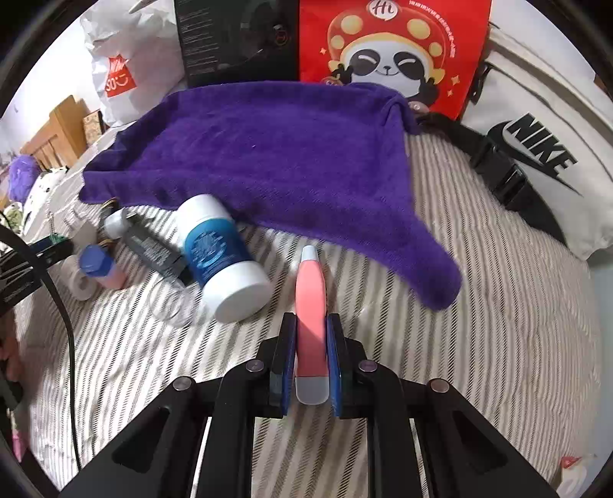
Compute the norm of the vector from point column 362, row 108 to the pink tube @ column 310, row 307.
0.241m
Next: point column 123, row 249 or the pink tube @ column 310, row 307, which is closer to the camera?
the pink tube @ column 310, row 307
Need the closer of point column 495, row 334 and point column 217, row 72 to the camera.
point column 495, row 334
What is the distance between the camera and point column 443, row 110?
0.231m
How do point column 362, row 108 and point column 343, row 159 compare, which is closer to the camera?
point column 343, row 159
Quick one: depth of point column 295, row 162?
0.192m
